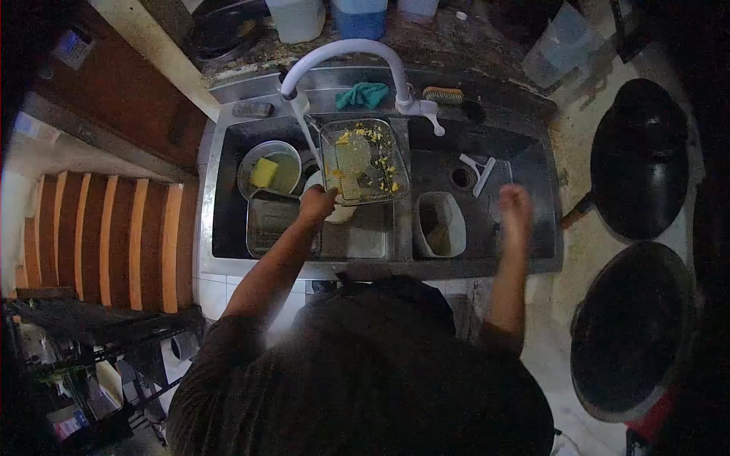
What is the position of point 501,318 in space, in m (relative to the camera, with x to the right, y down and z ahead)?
(0.294, 0.168, 0.384)

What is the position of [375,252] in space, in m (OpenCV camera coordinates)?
(0.064, 0.056, 0.794)

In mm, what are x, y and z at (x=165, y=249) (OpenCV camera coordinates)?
(-1357, 94, 1245)

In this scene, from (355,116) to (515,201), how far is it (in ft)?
1.580

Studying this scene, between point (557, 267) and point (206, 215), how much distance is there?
1153 millimetres

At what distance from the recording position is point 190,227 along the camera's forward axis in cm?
145.2

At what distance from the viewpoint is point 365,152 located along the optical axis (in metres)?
0.657

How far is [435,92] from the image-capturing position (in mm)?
575

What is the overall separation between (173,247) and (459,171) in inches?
69.50

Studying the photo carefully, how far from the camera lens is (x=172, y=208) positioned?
1.257 m

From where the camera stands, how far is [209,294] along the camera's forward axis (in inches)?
56.85

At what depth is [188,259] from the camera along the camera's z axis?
1.415 metres

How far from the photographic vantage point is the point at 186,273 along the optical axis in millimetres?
1382

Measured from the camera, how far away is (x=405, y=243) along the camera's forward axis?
61.0 centimetres

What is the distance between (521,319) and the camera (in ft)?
1.210

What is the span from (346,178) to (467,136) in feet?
1.616

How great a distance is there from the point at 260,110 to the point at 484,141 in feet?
2.520
